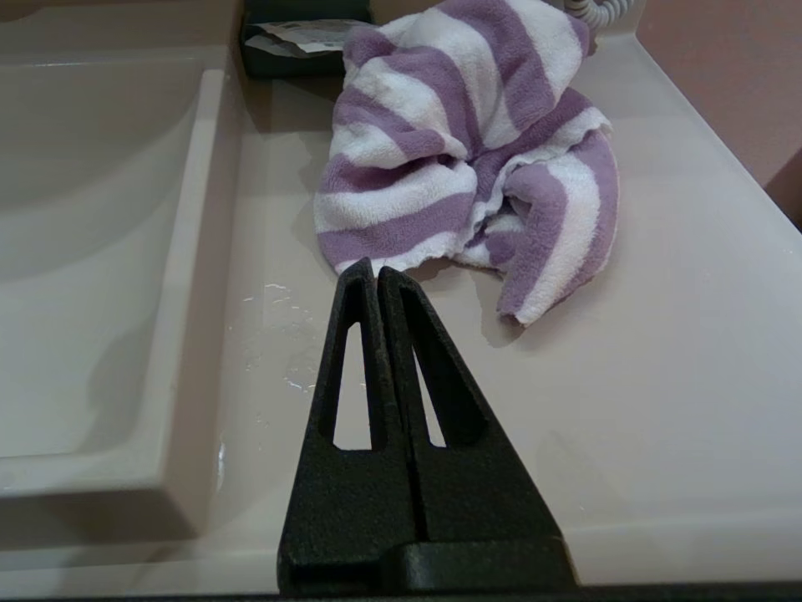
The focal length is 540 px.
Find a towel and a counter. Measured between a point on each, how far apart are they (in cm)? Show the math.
Towel: pixel (464, 158), depth: about 32.0 cm
Counter: pixel (681, 377), depth: about 26.9 cm
Gap across the image: about 15.7 cm
Depth gap = 32.0 - 26.9 = 5.1 cm
Straight-line distance = sqrt(gap across the image^2 + depth gap^2) = sqrt(15.7^2 + 5.1^2) = 16.5 cm
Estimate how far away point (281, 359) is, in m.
0.287
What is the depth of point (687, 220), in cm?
33.4
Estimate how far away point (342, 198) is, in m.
0.300
